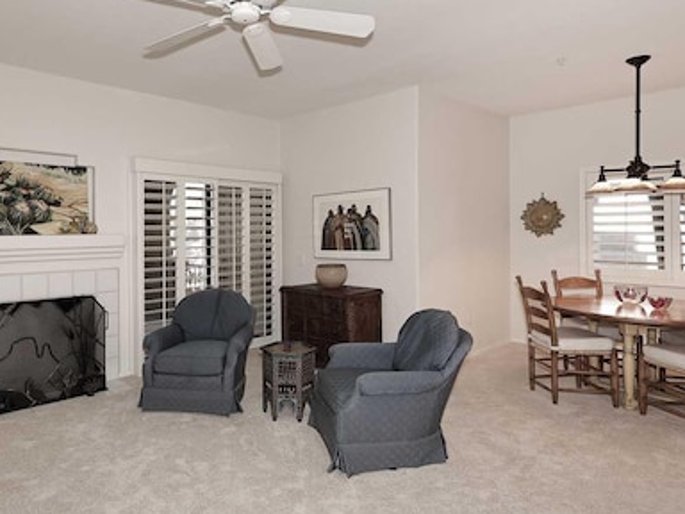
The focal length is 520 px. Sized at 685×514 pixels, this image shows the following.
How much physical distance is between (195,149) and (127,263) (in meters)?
1.43

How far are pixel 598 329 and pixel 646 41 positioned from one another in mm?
2389

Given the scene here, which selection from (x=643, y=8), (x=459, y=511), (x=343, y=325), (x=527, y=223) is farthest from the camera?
(x=527, y=223)

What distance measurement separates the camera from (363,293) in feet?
16.8

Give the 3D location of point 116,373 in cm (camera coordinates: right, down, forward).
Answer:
(-214, 110, 467)

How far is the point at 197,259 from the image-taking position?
17.3 ft

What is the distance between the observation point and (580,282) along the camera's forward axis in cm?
533

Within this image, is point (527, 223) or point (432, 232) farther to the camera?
point (527, 223)

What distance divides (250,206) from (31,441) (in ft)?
11.0

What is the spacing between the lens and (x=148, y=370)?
12.5 feet

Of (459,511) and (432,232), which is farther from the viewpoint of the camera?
(432,232)

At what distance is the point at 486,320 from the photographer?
608cm

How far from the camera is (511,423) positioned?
3979mm

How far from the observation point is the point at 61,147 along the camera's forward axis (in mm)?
4189

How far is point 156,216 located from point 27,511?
2.99 m

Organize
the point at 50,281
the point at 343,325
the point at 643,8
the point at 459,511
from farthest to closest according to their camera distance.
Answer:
the point at 343,325, the point at 50,281, the point at 643,8, the point at 459,511

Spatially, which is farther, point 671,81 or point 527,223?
point 527,223

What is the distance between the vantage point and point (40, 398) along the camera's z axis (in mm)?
3879

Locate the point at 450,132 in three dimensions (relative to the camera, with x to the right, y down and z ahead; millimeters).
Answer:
(1066, -1287, 5470)

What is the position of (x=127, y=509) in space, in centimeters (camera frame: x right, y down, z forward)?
(-110, 127, 255)

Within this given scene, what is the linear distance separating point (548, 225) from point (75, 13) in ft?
17.2

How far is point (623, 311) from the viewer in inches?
171

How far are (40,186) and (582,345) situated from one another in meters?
4.69
